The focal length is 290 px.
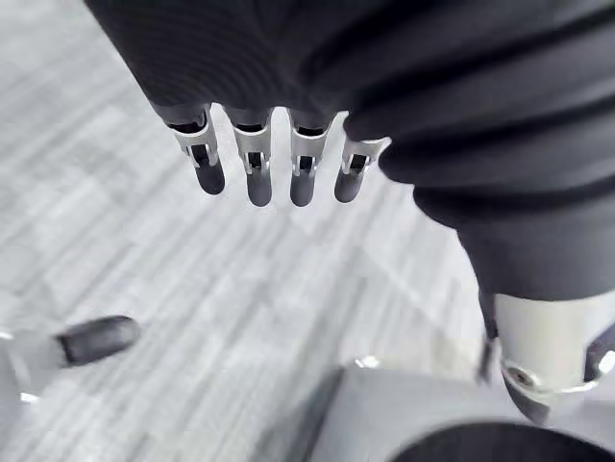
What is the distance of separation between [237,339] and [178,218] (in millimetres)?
283

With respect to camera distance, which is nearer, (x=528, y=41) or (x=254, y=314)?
(x=528, y=41)

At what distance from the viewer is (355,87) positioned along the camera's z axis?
70 mm

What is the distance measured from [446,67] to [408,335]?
0.888 meters

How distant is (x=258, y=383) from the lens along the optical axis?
0.615m

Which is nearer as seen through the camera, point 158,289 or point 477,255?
point 477,255

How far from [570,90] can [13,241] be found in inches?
27.26

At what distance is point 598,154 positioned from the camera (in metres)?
0.091

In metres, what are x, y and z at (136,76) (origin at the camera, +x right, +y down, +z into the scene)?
(-0.047, -0.043, 0.076)

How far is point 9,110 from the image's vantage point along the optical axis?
20.08 inches

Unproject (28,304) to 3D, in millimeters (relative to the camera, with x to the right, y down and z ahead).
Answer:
(-460, 104, 465)

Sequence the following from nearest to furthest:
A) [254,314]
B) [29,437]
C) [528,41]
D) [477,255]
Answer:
[528,41]
[477,255]
[29,437]
[254,314]

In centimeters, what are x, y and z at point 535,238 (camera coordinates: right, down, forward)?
(9.3, -0.1, 12.3)

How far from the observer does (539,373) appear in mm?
187

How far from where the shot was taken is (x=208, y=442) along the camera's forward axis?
545mm

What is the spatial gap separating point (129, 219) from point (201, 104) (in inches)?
22.92

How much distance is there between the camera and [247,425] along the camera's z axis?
1.918ft

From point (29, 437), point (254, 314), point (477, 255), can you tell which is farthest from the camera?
point (254, 314)

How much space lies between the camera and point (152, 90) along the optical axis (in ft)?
0.263

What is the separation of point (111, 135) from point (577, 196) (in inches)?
28.54

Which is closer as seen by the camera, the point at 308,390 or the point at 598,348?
the point at 598,348

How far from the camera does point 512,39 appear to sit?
0.250 ft

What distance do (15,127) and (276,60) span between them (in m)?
0.704
